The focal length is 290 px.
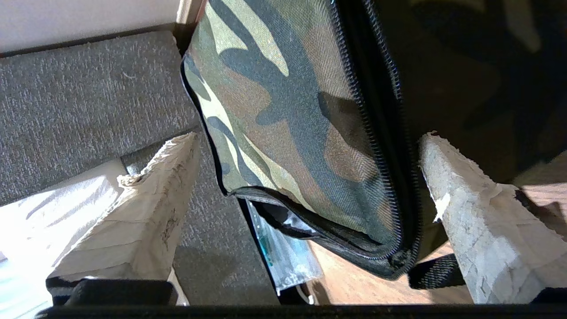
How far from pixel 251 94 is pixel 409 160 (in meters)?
0.130

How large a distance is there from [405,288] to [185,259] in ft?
1.688

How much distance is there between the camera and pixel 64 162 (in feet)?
1.881

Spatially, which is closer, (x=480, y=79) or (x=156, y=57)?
(x=480, y=79)

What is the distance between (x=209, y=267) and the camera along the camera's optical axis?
734mm

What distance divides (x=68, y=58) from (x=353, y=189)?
0.682 metres

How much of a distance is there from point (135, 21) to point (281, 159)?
59.9cm

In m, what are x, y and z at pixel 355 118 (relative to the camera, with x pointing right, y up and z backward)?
(0.031, 0.019, -0.123)

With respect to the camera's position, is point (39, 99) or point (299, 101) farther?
point (39, 99)

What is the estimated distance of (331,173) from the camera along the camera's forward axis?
162mm

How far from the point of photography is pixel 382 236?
146 mm

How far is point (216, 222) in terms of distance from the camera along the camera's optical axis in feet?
2.437

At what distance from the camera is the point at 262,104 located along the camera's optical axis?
0.204 metres

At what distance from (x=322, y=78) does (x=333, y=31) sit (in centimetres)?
2.3

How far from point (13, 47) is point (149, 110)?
0.849 feet

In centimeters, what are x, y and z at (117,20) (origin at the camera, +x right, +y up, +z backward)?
(-34.6, 29.5, -58.6)

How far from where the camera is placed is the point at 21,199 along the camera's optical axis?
575 millimetres

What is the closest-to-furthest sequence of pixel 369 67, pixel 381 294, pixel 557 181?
pixel 369 67 → pixel 557 181 → pixel 381 294

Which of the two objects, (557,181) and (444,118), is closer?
(444,118)

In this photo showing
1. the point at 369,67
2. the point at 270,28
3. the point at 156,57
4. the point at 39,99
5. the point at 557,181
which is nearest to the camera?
the point at 369,67

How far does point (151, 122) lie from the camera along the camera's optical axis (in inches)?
25.43

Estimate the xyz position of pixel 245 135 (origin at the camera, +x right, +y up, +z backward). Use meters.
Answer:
(-0.035, 0.024, -0.266)

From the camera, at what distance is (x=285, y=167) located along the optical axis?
21.6 cm
